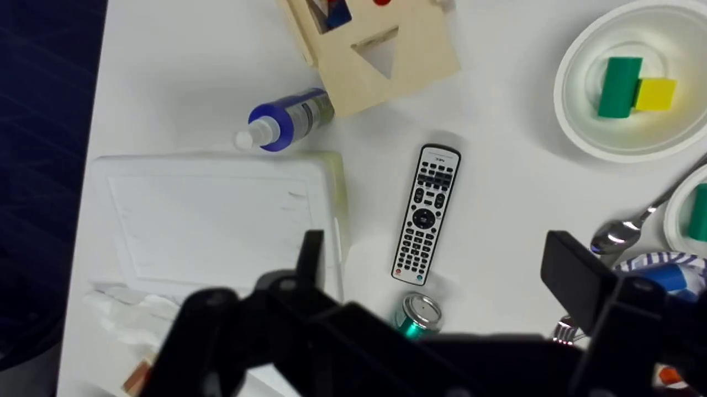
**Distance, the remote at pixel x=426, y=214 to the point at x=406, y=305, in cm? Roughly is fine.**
Estimated: 15 cm.

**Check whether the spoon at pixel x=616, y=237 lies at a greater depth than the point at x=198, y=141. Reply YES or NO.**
NO

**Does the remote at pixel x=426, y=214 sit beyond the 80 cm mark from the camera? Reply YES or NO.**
NO

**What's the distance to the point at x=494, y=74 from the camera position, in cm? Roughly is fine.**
Approximately 47 cm.

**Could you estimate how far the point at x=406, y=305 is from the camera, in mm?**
597 mm.

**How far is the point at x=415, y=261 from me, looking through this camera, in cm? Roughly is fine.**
It's roughly 56 cm from the lens.

